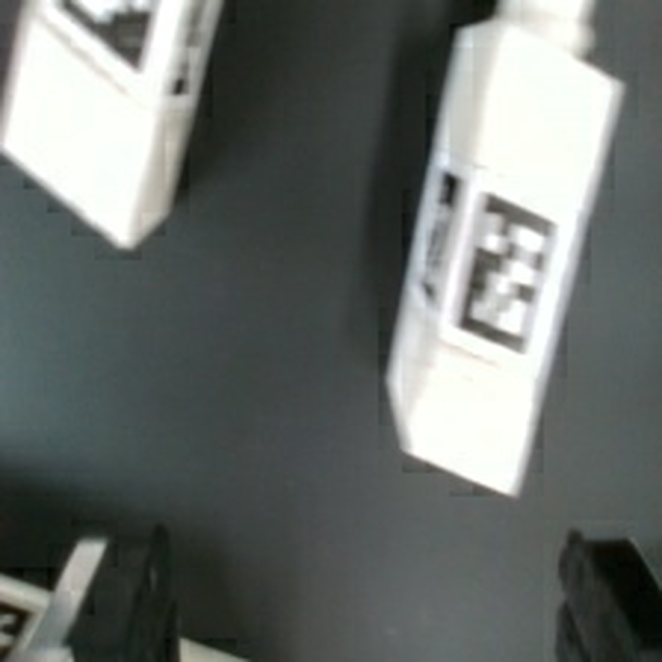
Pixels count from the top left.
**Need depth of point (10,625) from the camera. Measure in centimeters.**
14.3 cm.

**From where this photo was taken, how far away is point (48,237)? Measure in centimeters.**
13.5 cm.

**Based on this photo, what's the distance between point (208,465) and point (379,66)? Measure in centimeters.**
8.7 cm.

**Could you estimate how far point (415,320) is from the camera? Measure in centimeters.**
13.3 cm.

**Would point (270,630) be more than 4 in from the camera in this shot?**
Yes.

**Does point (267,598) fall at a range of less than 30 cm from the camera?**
Yes.

